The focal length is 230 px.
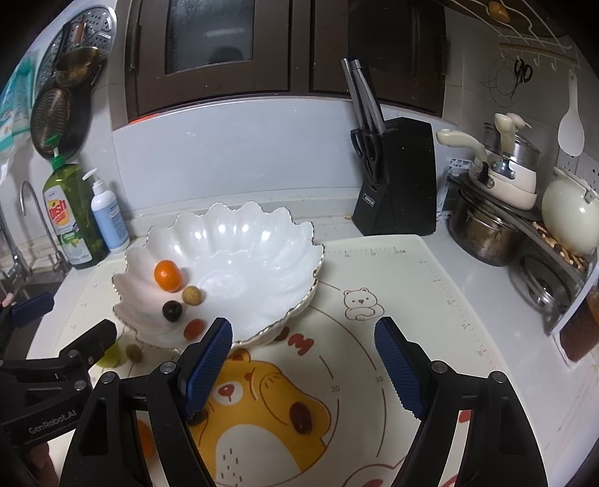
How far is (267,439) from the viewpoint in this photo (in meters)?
0.164

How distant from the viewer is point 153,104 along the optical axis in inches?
13.15

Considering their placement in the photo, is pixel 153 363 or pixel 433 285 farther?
pixel 433 285

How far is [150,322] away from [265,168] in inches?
13.35

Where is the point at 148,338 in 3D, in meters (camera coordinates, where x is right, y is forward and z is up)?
(-0.154, 0.183, -0.080)

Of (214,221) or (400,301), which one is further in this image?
(214,221)

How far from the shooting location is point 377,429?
0.169 m

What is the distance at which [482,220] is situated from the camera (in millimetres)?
348

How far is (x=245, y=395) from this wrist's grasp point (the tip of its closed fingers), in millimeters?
139

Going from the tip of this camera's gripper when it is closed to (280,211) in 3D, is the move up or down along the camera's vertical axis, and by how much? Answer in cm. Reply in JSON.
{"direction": "up", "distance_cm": 11.1}

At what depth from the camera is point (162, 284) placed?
276 mm

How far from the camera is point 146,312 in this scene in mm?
244

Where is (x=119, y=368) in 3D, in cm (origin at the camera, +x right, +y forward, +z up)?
(-23.1, 19.7, -13.9)

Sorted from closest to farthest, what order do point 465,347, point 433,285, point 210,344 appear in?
point 210,344
point 465,347
point 433,285

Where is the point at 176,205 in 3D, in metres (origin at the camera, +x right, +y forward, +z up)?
(-0.264, 0.425, 0.110)

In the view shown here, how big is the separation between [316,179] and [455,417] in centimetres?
46.1

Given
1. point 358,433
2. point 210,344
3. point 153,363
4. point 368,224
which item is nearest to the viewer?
point 210,344

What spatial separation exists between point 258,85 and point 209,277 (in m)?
0.386

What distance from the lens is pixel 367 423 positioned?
176mm

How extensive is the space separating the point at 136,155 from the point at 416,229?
1.925ft

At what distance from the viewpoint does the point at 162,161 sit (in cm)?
36.5

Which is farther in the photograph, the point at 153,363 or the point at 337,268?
the point at 337,268

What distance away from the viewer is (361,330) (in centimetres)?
26.7

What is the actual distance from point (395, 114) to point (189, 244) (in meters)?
0.476

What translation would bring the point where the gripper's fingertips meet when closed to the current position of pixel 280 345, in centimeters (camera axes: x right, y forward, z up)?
(-2.6, 12.2, -6.5)

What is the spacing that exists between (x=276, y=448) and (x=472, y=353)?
262 mm

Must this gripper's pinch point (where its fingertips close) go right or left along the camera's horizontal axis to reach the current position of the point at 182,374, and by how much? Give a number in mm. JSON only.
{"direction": "left", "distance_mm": 44}
